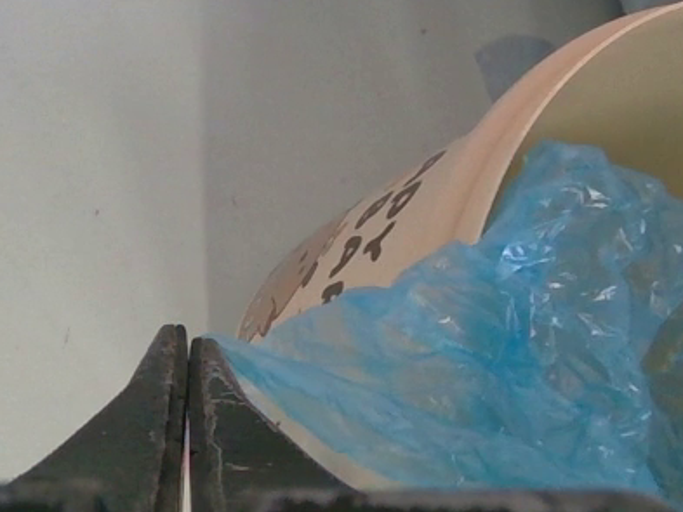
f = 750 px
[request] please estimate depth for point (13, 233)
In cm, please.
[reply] About 35.9 cm.
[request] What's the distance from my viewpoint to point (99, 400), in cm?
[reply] About 36.5 cm.
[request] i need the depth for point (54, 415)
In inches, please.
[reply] About 13.9 in.
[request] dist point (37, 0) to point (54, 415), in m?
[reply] About 0.223 m.
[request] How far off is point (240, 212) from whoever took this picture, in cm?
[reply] About 41.2 cm.
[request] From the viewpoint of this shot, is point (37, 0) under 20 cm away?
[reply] No.
